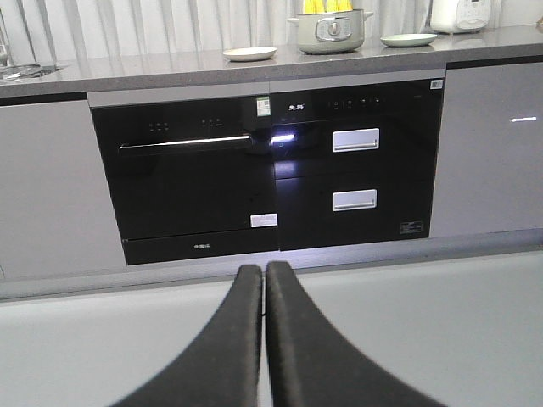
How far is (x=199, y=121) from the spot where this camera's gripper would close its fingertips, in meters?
1.323

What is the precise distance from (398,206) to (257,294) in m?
1.585

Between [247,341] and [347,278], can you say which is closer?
[247,341]

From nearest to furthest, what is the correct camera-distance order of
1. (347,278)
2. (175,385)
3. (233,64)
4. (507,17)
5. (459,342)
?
1. (175,385)
2. (459,342)
3. (233,64)
4. (347,278)
5. (507,17)

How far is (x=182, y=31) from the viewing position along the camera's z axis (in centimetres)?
187.6

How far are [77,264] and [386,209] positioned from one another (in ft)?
3.882

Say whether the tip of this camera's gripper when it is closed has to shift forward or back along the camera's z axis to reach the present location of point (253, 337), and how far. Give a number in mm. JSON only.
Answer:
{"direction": "back", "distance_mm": 40}

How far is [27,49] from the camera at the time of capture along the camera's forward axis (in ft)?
6.091

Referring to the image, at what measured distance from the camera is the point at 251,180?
1500mm

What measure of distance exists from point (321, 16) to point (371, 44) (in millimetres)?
327

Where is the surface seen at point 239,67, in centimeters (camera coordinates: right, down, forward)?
(-6.9, -38.4, 135.4)

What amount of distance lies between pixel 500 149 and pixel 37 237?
169.2cm

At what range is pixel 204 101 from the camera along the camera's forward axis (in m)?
1.377

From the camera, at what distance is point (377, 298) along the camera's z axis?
1486 mm

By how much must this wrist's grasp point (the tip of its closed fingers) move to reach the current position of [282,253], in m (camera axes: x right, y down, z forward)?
(0.086, 0.236, 1.526)

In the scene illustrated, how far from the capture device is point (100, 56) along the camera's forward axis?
75.19 inches

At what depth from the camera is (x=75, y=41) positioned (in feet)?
6.139

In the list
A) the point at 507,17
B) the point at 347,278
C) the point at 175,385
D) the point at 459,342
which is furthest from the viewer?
the point at 507,17

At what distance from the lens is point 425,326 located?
52.86 inches

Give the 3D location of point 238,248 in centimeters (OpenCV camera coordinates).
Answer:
(-8.6, 24.2, 161.7)

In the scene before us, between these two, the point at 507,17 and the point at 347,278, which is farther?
the point at 507,17

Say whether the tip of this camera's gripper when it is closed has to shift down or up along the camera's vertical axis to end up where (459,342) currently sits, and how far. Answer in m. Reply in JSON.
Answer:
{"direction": "down", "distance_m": 0.439}

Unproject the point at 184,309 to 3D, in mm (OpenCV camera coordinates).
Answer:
(-275, 442, 1512)

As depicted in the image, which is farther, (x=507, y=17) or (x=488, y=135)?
(x=507, y=17)

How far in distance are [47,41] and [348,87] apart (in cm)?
134.2

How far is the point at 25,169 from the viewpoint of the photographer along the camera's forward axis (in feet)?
4.643

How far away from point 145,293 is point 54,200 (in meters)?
0.476
